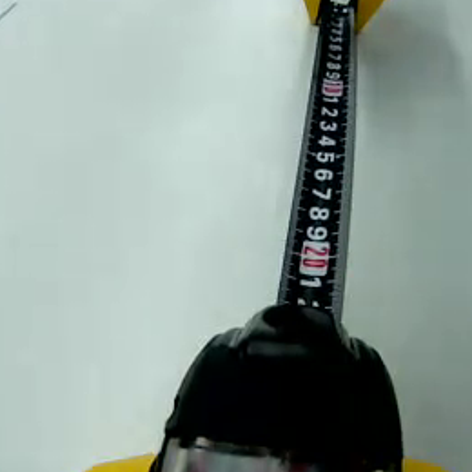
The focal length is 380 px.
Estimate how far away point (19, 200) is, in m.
0.16
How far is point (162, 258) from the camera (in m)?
0.15
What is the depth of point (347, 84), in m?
0.18
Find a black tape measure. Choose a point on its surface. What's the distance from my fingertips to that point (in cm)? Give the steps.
Where the fingertips would meet: at (288, 465), depth ≈ 11.6 cm
Black tape measure: at (318, 227), depth ≈ 15.0 cm
Ahead = object depth - fingertip depth = 15.0 - 11.6 = 3.4 cm
Right of the fingertips ≈ 1.3 cm
Down from the fingertips ≈ -8.2 cm
Straight-line distance = √(ahead² + right² + down²) = √(3.4² + 1.3² + (-8.2)²) = 9.0 cm
